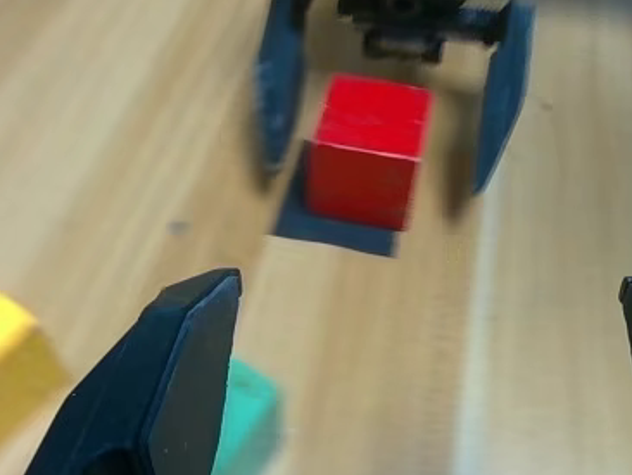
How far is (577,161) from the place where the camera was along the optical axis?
297 mm

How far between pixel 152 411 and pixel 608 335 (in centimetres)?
20.2

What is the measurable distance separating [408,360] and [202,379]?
14.1cm

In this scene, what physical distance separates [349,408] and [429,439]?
28 mm

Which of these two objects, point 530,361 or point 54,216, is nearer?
point 530,361

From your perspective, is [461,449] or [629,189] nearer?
[461,449]

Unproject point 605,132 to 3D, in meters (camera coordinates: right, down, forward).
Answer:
(0.136, -0.050, 0.310)

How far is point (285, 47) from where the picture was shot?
0.933ft

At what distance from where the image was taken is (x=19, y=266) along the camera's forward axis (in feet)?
0.837

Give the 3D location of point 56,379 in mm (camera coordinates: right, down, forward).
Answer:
(-80, 44, 219)

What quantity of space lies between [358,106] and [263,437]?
0.421 feet

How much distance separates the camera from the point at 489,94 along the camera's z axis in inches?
10.58

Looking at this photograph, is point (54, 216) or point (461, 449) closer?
point (461, 449)

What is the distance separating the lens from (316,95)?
1.056 feet

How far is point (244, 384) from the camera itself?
184mm

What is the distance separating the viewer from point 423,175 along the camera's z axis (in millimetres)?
290

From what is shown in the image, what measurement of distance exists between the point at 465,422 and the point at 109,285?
133mm

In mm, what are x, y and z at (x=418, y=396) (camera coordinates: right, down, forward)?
(35, 53, 224)

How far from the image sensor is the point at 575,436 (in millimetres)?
214

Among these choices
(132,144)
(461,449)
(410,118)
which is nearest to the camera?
(461,449)

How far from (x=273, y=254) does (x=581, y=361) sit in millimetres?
119

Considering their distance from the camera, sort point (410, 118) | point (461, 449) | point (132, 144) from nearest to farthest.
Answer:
point (461, 449)
point (410, 118)
point (132, 144)

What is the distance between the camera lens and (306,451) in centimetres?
21.1
